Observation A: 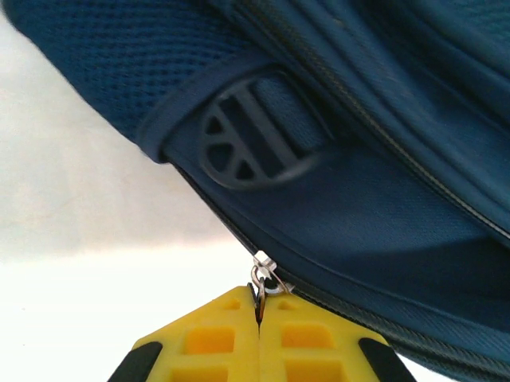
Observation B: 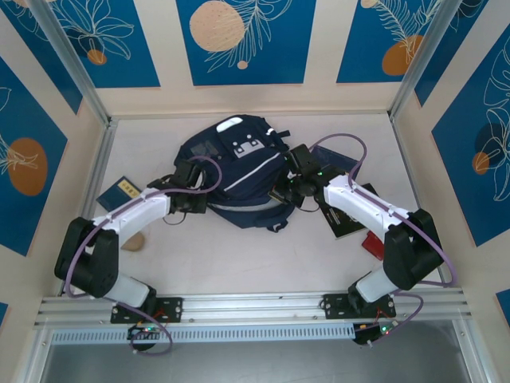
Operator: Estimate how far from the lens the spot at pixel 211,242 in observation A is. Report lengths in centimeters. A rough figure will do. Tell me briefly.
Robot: 15 centimetres or so.
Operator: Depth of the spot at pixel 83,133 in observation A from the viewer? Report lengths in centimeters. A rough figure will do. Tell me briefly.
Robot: Roughly 14 centimetres from the viewpoint.
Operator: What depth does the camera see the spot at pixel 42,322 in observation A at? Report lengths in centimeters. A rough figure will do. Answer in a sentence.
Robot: The depth is 15 centimetres.
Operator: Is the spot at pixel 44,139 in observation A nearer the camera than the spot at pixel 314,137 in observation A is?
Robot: no
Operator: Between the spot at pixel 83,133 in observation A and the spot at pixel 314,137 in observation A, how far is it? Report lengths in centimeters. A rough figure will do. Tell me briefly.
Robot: Best guess: 11 centimetres.
